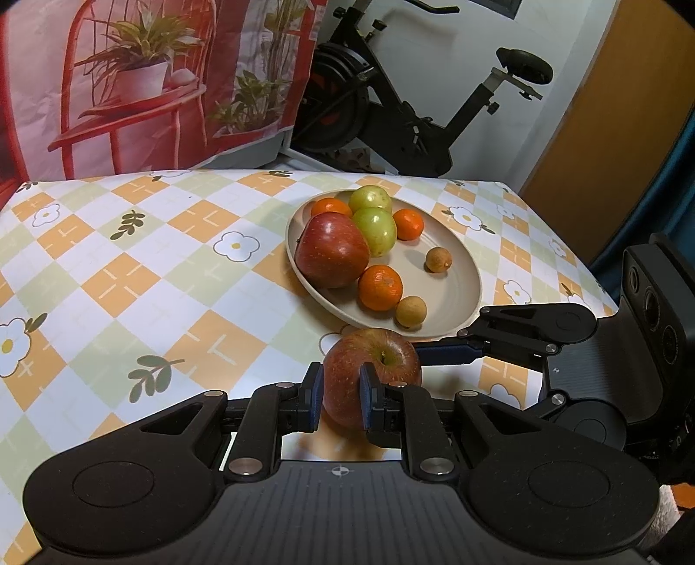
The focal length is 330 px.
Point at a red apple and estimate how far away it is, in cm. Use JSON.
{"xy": [331, 254], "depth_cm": 23.8}
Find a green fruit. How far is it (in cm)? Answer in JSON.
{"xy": [375, 222], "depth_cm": 28.9}
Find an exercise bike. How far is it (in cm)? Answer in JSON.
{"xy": [336, 112], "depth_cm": 118.0}
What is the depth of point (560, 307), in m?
0.19
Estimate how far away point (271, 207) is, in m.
0.34
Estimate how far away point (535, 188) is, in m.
0.77
